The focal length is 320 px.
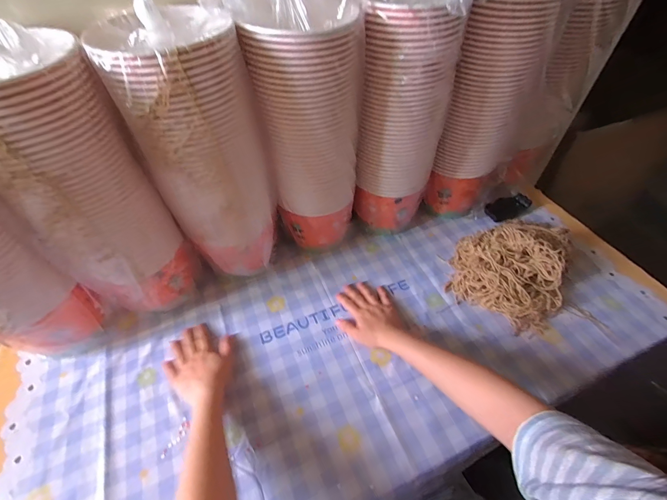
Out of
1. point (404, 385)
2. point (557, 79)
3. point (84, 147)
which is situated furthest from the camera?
point (557, 79)

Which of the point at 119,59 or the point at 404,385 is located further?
the point at 404,385

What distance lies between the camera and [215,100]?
0.395m

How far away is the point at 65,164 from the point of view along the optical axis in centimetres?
36.7

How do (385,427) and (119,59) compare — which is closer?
(119,59)

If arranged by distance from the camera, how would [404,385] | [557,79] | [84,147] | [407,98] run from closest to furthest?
[84,147] → [407,98] → [404,385] → [557,79]

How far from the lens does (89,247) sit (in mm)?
440

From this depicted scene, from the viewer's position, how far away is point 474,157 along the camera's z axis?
0.631 m

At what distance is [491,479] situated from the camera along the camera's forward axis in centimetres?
56.1

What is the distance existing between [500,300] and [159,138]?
1.998ft

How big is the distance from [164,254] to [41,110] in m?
0.252

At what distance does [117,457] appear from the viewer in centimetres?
48.0

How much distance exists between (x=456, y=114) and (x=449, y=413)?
19.86 inches

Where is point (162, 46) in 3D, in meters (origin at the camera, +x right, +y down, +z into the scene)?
(-0.194, -0.231, 0.366)

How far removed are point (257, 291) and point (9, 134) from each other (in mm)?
429

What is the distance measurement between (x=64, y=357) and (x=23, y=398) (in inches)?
3.07

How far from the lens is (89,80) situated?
1.188 feet

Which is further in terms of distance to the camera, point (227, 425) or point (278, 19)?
point (227, 425)

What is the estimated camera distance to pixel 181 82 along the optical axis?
0.356m

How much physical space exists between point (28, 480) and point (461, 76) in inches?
35.44

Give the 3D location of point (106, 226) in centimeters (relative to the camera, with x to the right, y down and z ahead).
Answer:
(-30.6, -3.2, 43.4)

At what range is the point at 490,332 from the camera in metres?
0.587

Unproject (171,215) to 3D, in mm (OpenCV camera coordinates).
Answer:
(-265, -57, 528)
